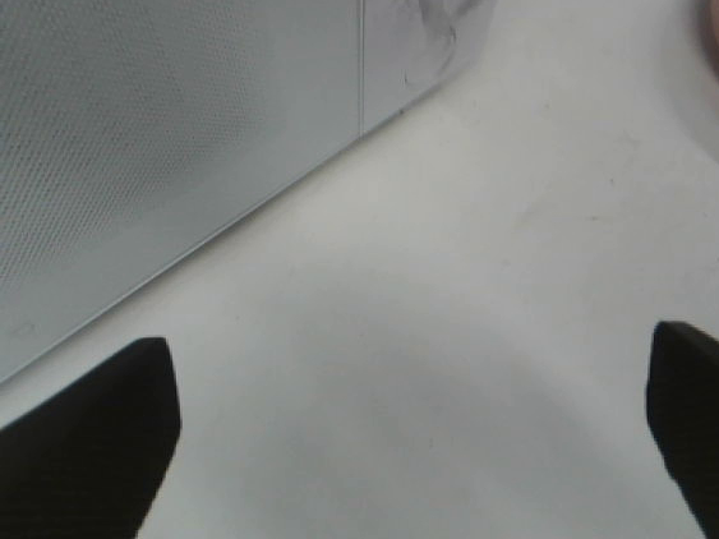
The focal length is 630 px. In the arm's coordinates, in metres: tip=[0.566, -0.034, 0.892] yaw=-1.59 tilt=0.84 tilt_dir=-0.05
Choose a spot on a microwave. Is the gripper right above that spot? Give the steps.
Microwave: at (188, 65)
Where the gripper would land: (380, 462)
Offset right in the image ≈ -0.069 m
Offset up in the image ≈ 0.106 m
Image right, in the arm's axes = (cos(yaw), sin(yaw)) = (cos(-1.59), sin(-1.59)) = (-0.019, -1.000)
Image up, in the arm's axes = (-sin(yaw), cos(yaw)) = (1.000, -0.019)
Move = offset right * image right + offset up * image up = -0.069 * (-0.019, -1.000) + 0.106 * (1.000, -0.019) = (0.107, 0.067) m
New position = tip + move = (0.566, -0.034) + (0.107, 0.067) = (0.673, 0.033) m
Distance to move = sqrt(0.107^2 + 0.067^2) = 0.126 m
Lined up (within 0.02 m)? 0.126 >= 0.02, so no
